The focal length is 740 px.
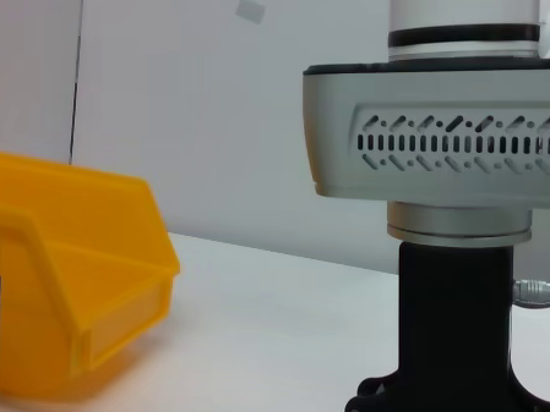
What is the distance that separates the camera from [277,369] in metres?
0.536

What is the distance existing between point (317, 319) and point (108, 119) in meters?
0.370

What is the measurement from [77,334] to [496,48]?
0.281 m

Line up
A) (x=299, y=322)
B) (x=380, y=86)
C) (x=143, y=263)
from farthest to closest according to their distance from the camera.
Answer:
(x=299, y=322) → (x=143, y=263) → (x=380, y=86)

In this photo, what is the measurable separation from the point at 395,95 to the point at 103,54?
2.196ft

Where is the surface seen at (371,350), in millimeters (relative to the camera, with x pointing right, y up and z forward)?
(76, -114, 594)

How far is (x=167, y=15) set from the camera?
81.8 centimetres

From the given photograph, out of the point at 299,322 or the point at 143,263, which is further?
the point at 299,322

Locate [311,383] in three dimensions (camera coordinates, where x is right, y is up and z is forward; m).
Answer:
(0.025, -0.123, 0.522)

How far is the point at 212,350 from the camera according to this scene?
55.5cm

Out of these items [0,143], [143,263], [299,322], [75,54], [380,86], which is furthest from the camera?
[75,54]

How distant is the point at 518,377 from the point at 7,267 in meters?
0.384

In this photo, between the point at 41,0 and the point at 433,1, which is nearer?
the point at 433,1

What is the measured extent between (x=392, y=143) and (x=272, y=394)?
30.8 centimetres

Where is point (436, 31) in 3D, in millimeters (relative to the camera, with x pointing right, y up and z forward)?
(50, 54, 233)

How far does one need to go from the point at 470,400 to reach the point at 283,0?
0.610 meters

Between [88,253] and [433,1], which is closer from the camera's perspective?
[433,1]

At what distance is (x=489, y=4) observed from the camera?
229mm

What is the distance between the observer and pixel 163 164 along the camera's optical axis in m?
0.855

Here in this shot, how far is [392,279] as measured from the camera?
0.785m

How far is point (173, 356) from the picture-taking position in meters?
0.534

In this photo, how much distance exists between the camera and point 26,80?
75.7 cm

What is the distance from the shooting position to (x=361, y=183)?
23.6 centimetres
